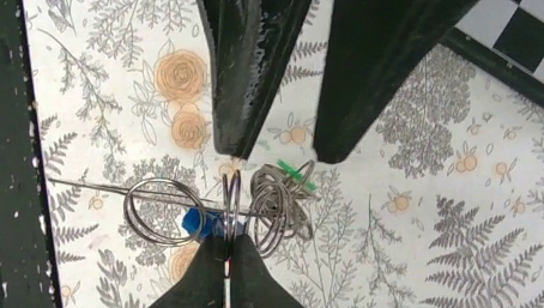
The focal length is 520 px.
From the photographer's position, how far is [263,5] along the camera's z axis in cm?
11.3

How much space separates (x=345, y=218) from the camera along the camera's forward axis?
400 mm

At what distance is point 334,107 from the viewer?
146 mm

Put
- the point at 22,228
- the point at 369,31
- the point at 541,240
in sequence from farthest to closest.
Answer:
the point at 541,240
the point at 22,228
the point at 369,31

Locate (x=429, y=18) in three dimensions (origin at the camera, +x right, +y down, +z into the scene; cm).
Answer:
(3.5, -3.0, 12.1)

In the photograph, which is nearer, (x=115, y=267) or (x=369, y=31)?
(x=369, y=31)

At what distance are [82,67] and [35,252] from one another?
0.147 m

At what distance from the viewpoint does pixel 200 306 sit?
0.089 meters

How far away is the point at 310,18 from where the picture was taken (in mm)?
399

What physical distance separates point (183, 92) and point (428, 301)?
0.247m

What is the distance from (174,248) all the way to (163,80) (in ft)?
0.421

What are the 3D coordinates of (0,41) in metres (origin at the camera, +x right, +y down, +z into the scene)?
(-0.207, -0.086, 0.382)

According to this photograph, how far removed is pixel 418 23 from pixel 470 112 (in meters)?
0.307

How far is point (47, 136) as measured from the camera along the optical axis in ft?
1.264

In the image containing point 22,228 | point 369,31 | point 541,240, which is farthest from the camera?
point 541,240

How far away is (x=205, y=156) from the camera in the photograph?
1.290 ft

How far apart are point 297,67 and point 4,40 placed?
0.735 ft

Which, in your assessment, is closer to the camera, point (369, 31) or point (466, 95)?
point (369, 31)

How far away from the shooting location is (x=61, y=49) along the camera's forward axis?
38.6 centimetres

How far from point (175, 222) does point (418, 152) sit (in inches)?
7.58

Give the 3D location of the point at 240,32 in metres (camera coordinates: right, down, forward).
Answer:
(-0.008, -0.030, 0.129)

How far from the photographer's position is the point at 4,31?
0.382 metres

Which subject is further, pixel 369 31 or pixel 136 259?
pixel 136 259
